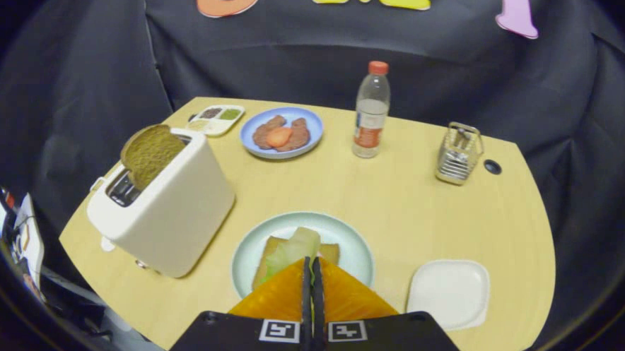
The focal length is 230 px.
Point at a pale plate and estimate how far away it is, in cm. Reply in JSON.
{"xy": [337, 234], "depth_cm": 33.9}
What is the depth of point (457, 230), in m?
0.342
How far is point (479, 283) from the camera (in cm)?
24.2
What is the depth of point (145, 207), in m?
0.207
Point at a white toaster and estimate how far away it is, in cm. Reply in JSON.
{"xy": [161, 222], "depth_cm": 23.2}
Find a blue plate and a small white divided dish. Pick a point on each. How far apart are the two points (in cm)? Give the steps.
Blue plate: at (290, 112), depth: about 63.3 cm
Small white divided dish: at (450, 282), depth: about 25.8 cm
Difference across the image: about 47.1 cm
Depth difference = 63.3 - 25.8 = 37.5 cm
Straight-line distance = sqrt(difference across the image^2 + depth difference^2) = sqrt(47.1^2 + 37.5^2) = 60.2 cm
